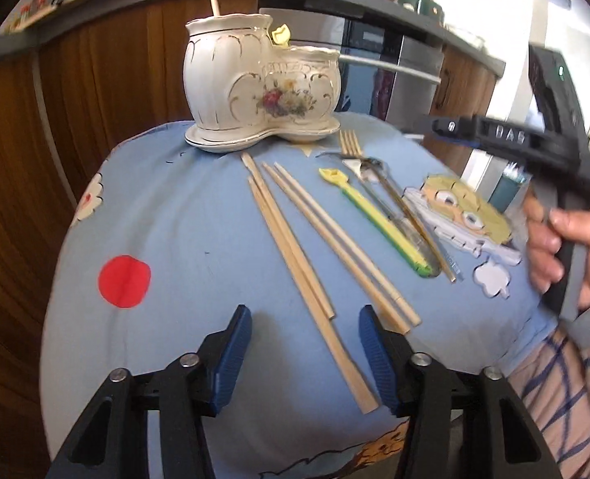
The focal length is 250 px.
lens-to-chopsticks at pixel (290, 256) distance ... 0.156 m
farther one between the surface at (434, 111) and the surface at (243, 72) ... the surface at (434, 111)
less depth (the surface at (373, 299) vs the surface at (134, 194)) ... the surface at (373, 299)
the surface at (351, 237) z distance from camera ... 0.175 m
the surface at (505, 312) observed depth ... 0.134 m
